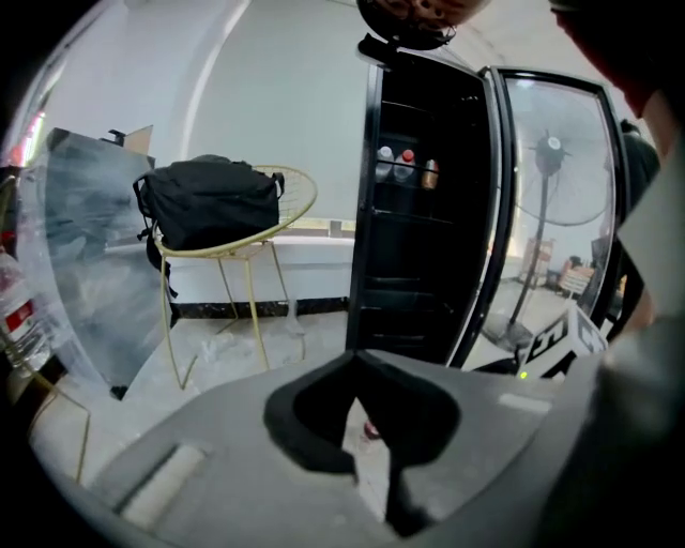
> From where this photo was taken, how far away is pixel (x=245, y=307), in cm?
73.5
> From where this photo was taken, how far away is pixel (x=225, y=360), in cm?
49.2
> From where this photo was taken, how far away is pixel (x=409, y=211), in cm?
61.1
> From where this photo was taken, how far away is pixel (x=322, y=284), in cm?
81.6
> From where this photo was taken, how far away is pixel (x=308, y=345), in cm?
64.6
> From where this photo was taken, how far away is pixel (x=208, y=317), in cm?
68.5
